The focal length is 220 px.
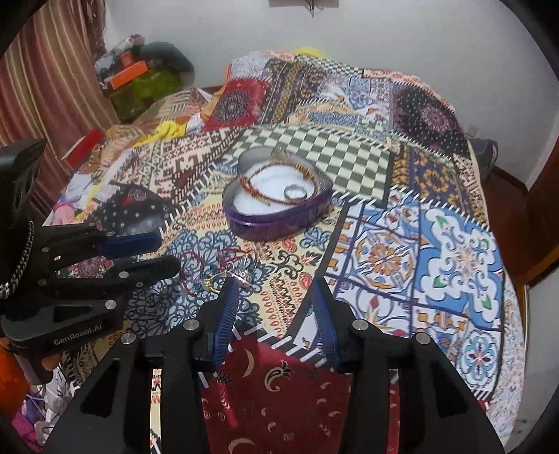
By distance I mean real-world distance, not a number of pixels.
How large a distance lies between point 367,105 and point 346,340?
0.581 m

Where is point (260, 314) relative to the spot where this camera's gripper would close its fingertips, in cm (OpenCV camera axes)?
(-1.0, 2.2, 1.3)

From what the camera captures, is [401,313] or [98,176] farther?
[98,176]

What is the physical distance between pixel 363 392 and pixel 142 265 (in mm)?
150

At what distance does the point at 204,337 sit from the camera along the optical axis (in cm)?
7.3

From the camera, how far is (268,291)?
15.7 centimetres

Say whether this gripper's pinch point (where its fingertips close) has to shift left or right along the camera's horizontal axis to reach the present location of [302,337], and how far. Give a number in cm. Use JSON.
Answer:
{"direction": "right", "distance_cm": 1.9}

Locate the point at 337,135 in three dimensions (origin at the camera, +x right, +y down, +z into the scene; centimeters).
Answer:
(9.0, -13.2, 27.0)

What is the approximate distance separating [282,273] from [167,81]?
5.772 feet

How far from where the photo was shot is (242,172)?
0.205 meters

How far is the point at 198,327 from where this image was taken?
0.076m

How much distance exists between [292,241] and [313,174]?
68 millimetres

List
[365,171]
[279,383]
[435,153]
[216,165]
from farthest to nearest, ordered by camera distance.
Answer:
[435,153] > [216,165] > [365,171] > [279,383]

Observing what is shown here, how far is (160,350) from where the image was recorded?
0.064 metres

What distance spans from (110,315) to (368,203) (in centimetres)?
23.7

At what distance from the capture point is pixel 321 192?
18.5cm

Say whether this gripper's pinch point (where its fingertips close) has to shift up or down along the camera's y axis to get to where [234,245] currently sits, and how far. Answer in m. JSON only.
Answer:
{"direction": "up", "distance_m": 0.024}

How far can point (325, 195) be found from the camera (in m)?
0.185

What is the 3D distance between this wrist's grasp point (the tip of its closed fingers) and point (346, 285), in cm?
6.6

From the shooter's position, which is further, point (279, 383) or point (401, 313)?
point (401, 313)

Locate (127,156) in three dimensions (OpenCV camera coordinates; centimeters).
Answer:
(-28.9, -14.7, 34.0)

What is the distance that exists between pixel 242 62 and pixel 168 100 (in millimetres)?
624

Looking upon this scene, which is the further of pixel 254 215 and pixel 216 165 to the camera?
pixel 216 165

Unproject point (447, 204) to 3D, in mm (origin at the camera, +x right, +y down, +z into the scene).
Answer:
(214, -32, 199)

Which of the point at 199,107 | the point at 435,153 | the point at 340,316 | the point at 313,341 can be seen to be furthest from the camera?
the point at 199,107

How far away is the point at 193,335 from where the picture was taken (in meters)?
0.072

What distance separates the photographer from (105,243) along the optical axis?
13.2 centimetres
